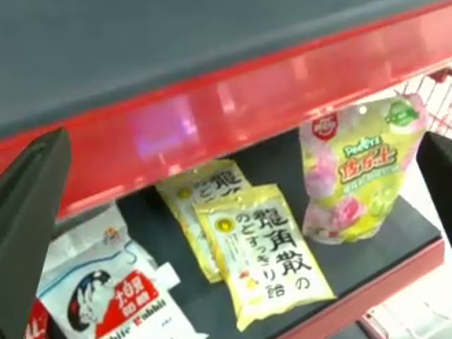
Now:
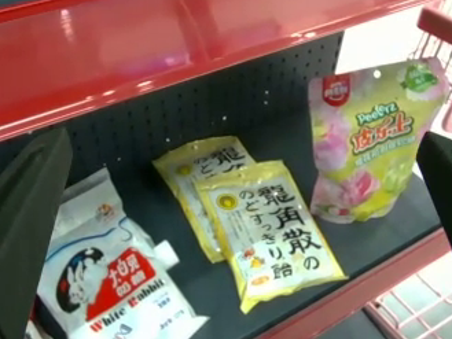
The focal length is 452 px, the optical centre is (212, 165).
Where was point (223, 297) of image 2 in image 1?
[221, 315]
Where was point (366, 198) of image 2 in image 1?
[353, 222]
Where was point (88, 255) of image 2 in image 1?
[96, 278]
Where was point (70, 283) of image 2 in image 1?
[80, 304]
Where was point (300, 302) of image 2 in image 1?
[295, 318]
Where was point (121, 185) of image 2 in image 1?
[126, 210]
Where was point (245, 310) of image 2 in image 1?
[241, 328]
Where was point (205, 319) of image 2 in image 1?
[204, 336]
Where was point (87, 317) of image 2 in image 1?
[95, 336]
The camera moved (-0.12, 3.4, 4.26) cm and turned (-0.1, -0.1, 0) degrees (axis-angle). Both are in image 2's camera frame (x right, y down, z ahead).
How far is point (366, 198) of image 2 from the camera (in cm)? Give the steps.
Same point in image 1: (353, 222)
Lens distortion: small
Without the rotation = (353, 222) rotated by (0.1, 0.1, 0) degrees = (354, 221)
Parallax in y = 221 − 198 = 23 px
Pixels from centre = 221 − 165 = 56 px
Depth = (focal length × move down − pixels from centre × move ahead) ÷ parallax = (452 × 3.4 − 56 × 4.26) ÷ 23 = (1536.8 − 238.56) ÷ 23 = 1298.24 ÷ 23 = 56.4 cm
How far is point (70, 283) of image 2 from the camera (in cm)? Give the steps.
Same point in image 1: (80, 304)
Lens distortion: small
Without the rotation = (80, 304) rotated by (0.1, 0.1, 0) degrees = (81, 303)
Parallax in y = 303 − 283 = 20 px
Pixels from centre = 303 − 165 = 138 px
Depth = (focal length × move down − pixels from centre × move ahead) ÷ parallax = (452 × 3.4 − 138 × 4.26) ÷ 20 = (1536.8 − 587.88) ÷ 20 = 948.92 ÷ 20 = 47.4 cm
